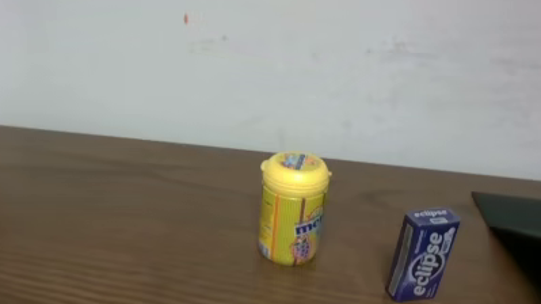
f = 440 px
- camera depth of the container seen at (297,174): 35.2 cm
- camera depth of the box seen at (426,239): 32.8 cm
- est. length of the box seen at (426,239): 7.7 cm
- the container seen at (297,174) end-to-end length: 10.1 cm
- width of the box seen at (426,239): 4.0 cm
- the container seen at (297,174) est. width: 5.2 cm
